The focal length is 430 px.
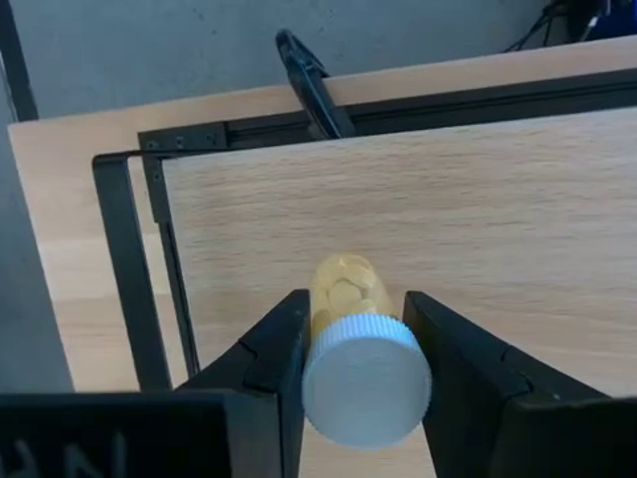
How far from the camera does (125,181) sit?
116mm

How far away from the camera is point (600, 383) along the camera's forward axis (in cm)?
12.9

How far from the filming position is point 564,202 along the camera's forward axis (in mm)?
120

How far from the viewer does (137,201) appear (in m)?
0.12

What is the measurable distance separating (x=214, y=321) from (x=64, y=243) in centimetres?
22.2

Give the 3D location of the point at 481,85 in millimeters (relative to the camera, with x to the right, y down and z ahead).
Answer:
(97, -92, 256)

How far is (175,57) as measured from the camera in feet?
3.41

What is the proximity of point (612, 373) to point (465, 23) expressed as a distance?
97.3cm

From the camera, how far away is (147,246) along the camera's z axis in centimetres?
12.5

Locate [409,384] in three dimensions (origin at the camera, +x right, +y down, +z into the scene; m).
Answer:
(0.017, 0.027, 0.078)

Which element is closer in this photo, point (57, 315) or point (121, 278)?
point (121, 278)

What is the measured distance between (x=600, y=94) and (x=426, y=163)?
185 millimetres

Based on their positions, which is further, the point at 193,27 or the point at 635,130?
the point at 193,27

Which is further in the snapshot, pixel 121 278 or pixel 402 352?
pixel 121 278

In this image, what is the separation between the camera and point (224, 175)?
0.452 feet

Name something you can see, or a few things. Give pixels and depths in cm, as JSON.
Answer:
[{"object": "yellow-orange medicine bottle", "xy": [351, 284], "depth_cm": 11.5}, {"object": "white cap", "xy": [365, 385], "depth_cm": 7.8}]

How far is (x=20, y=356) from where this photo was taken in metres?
1.31

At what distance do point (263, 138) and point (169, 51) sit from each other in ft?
3.03
